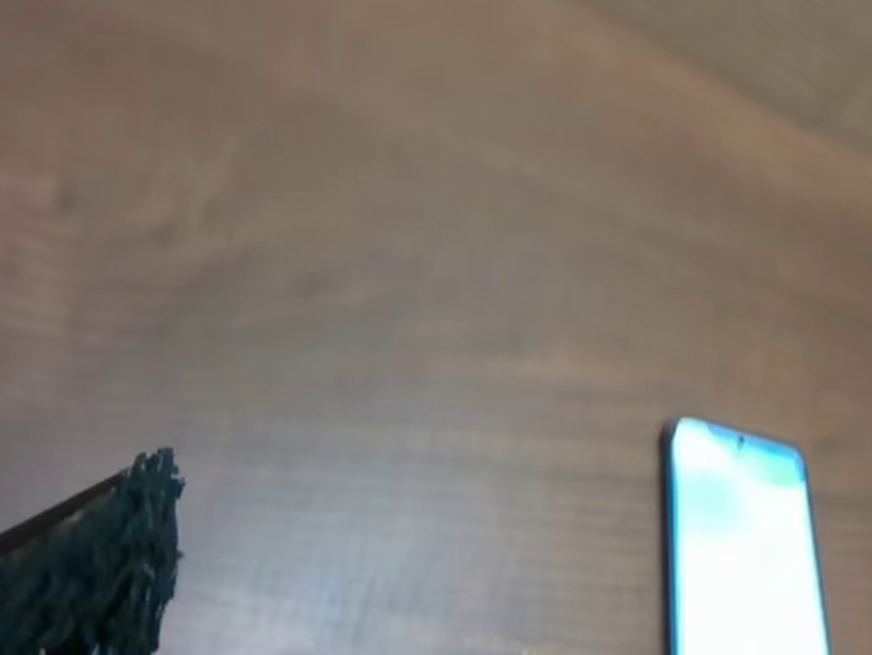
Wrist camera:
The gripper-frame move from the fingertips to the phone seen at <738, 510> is 86 mm right, 171 mm down and 166 mm forward.
